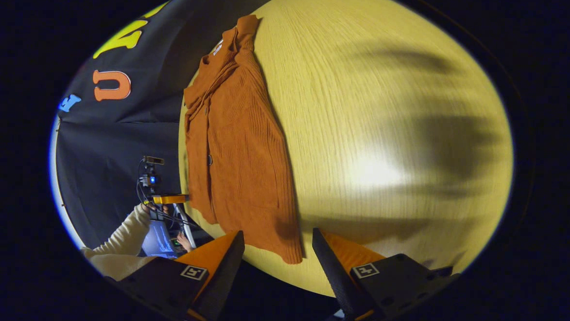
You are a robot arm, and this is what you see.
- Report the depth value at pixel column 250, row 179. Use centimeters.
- 20.1 centimeters
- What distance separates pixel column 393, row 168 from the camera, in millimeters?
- 91 millimeters
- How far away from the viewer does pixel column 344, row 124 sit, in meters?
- 0.116 meters
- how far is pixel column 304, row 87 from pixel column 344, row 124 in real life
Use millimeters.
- 63 millimeters
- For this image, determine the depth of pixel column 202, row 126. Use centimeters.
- 34.4 centimeters
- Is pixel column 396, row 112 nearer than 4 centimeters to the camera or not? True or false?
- false
